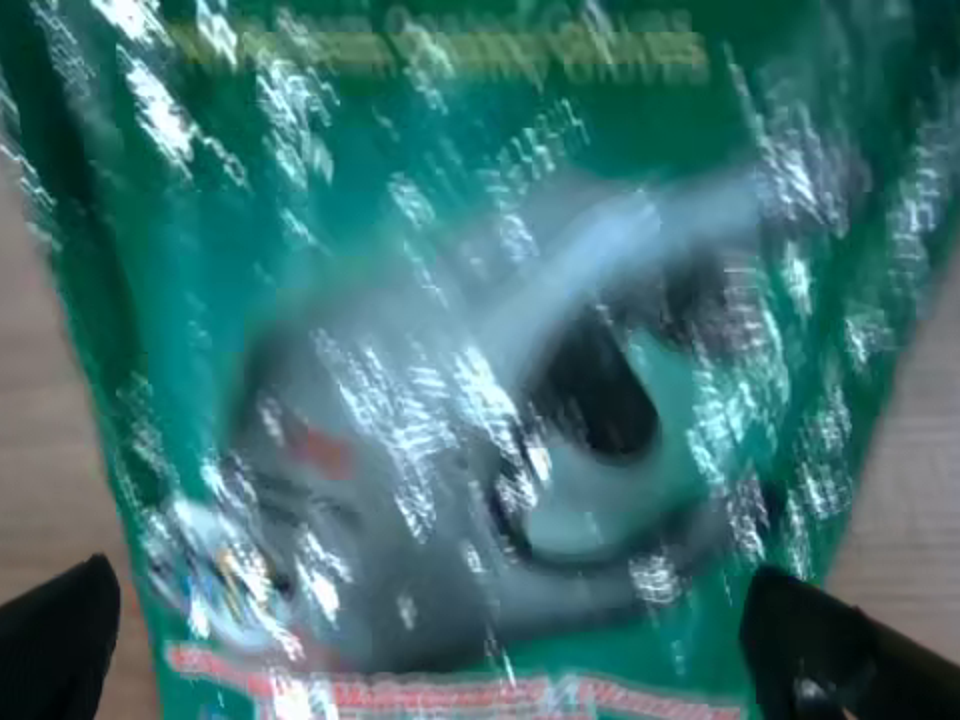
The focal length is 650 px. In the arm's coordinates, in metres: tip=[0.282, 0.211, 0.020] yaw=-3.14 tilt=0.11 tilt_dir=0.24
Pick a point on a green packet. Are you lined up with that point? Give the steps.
Green packet: at (497, 253)
Spot straight below the gripper: (441, 517)
Error right in the image ≈ 0.007 m
Error up in the image ≈ 0.047 m
Image right, in the arm's axes = (cos(yaw), sin(yaw)) = (cos(-3.14), sin(-3.14)) = (-1.000, -0.002)
Image up, in the arm's axes = (-sin(yaw), cos(yaw)) = (0.002, -1.000)
Move = error right * image right + error up * image up = 0.007 * (-1.000, -0.002) + 0.047 * (0.002, -1.000) = (-0.007, -0.047) m
New position = tip + move = (0.282, 0.211) + (-0.007, -0.047) = (0.275, 0.164) m
Distance to move = sqrt((-0.007)^2 + (-0.047)^2) = 0.048 m
Lined up (within 0.02 m)? 0.048 >= 0.02, so no
